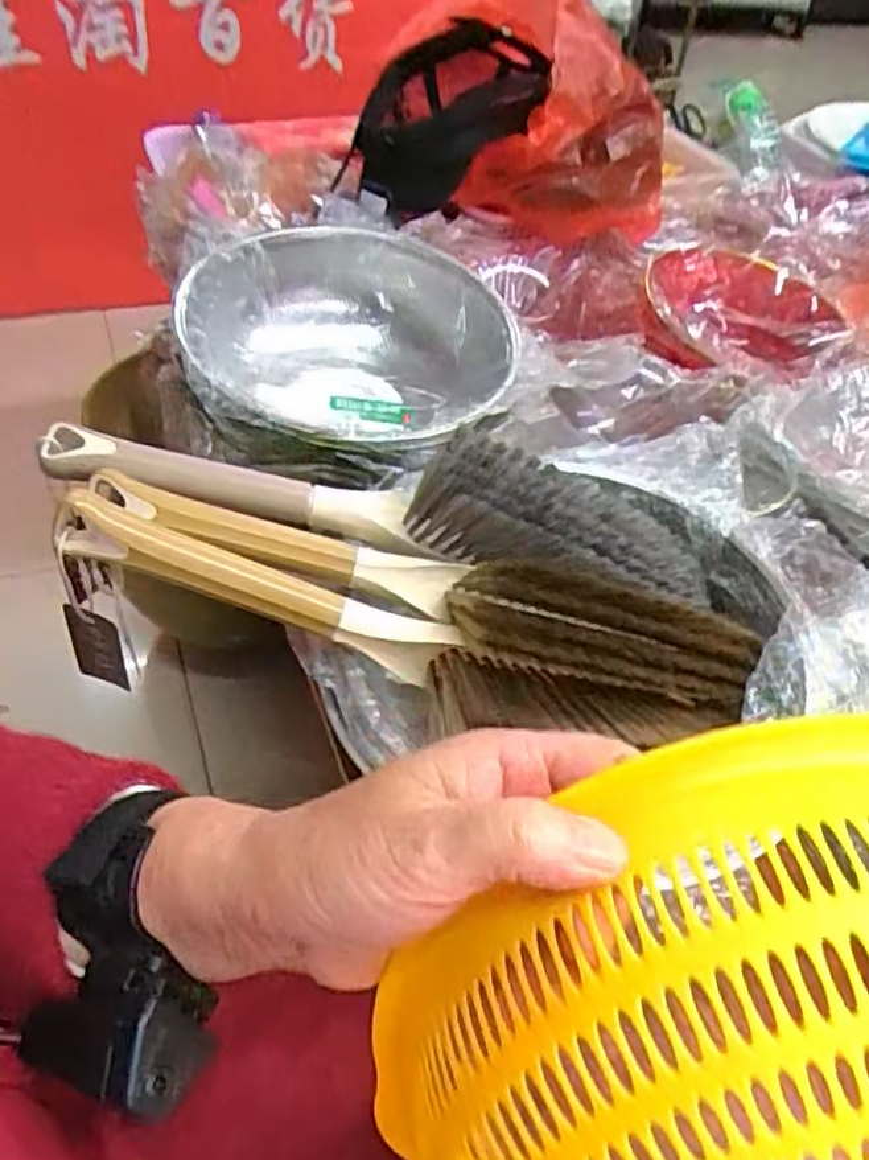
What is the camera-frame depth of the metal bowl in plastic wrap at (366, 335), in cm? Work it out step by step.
Edge pixels: (174, 335), (518, 335)
Real span parallel to the image plane ≈ 26.6 cm
Span in the image = 518 − 174 = 344 px
Focal length ≈ 830 px
Distance = focal length × real span ÷ span in the image = 830 × 26.6 ÷ 344 = 64.2 cm
